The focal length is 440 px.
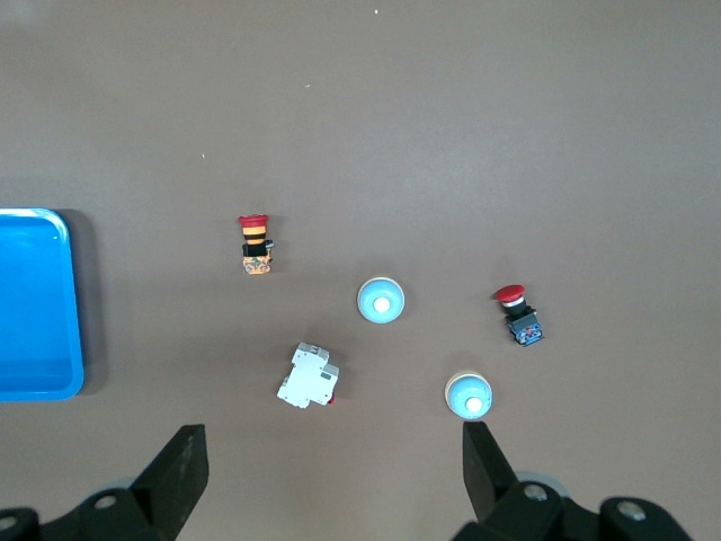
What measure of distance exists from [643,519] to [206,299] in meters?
0.585

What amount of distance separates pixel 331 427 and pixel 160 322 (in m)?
0.286

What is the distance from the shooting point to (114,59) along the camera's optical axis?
56.4 centimetres

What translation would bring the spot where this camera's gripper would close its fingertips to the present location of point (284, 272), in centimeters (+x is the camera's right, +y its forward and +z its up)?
(-9.7, 43.7, 6.0)

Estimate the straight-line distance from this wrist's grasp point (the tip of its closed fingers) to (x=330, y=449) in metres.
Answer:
0.513

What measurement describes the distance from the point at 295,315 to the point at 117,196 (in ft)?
0.952

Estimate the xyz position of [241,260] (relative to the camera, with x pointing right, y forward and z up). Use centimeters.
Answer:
(-16.7, 59.9, 1.6)

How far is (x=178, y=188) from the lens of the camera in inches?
23.07

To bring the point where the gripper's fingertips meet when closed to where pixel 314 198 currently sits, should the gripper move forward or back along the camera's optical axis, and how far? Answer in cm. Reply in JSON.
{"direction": "forward", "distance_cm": 42.3}

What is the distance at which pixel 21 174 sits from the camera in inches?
23.03

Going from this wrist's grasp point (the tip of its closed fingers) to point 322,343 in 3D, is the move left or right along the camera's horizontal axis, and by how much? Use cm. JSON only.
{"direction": "left", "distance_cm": 4.6}

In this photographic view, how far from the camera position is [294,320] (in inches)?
24.00

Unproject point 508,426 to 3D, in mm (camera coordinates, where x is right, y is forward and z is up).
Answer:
(210, 627, -223)

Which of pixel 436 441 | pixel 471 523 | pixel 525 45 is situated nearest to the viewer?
pixel 471 523

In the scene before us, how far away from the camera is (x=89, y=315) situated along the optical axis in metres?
0.610

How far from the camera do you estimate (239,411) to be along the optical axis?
0.628 metres

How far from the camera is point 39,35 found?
56.1 centimetres

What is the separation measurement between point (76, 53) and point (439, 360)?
0.635 metres

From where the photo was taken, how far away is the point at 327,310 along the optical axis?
0.608 meters

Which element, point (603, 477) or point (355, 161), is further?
point (603, 477)

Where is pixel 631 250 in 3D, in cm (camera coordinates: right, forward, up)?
(36.6, 58.9, 2.9)

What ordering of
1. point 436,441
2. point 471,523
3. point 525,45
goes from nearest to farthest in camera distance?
point 471,523 < point 525,45 < point 436,441

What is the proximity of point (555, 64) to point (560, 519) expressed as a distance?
60.0 centimetres

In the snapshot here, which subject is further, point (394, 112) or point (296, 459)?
point (296, 459)

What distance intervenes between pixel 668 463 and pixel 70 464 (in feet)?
2.889

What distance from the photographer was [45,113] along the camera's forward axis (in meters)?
0.574

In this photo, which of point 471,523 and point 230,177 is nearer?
point 471,523
